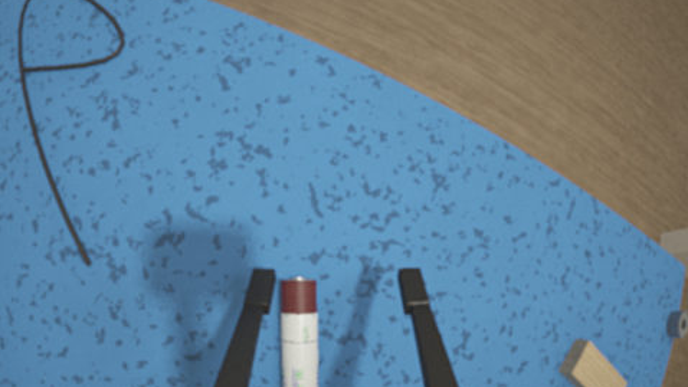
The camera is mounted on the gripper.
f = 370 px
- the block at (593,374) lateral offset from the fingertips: 18.6cm right
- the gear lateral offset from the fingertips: 32.3cm right
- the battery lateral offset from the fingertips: 1.7cm left
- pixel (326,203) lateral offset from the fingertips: 0.6cm left
